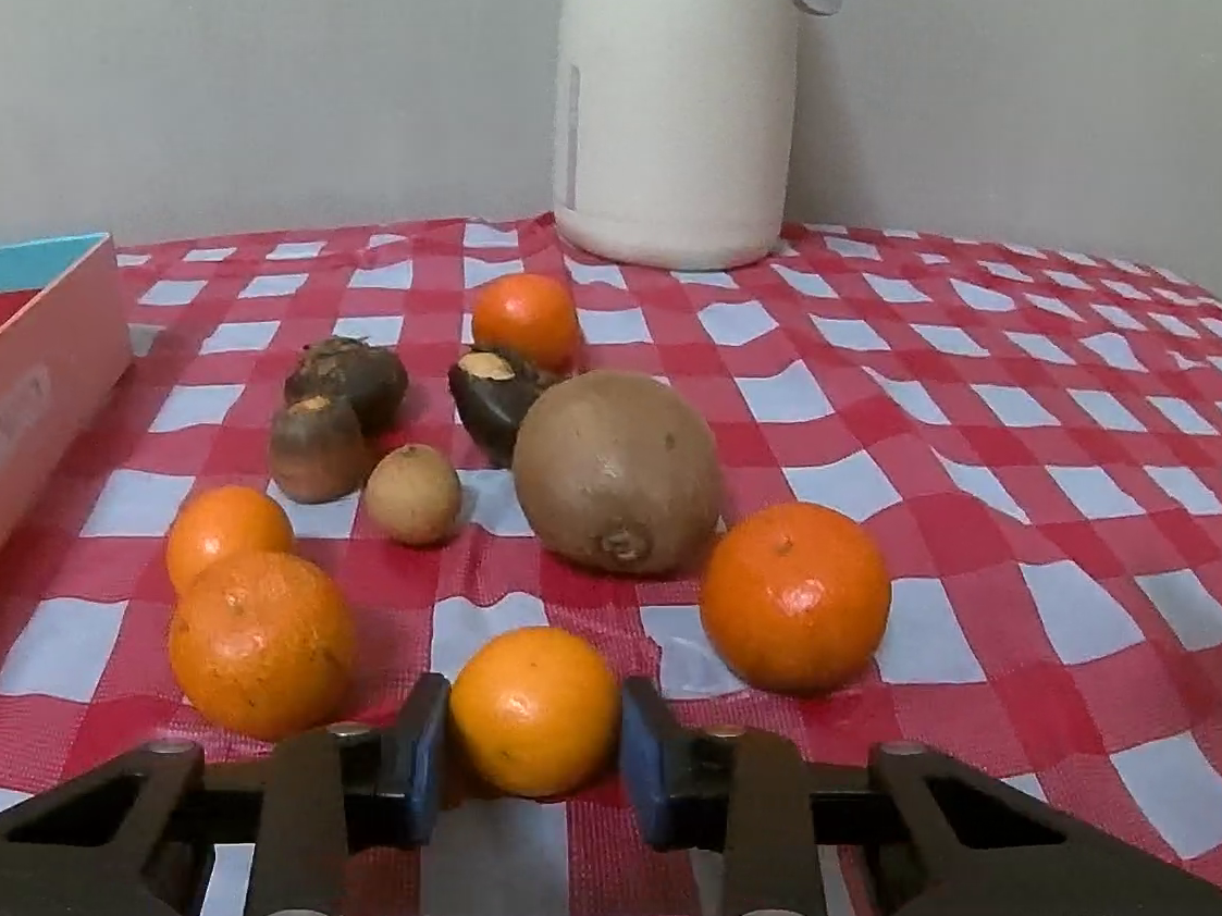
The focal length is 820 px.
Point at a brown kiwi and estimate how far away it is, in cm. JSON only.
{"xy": [617, 472], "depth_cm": 18.9}
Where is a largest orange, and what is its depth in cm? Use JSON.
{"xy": [798, 585], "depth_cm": 16.0}
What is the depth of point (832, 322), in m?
0.357
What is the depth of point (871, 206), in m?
0.517
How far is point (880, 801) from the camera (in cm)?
8.8
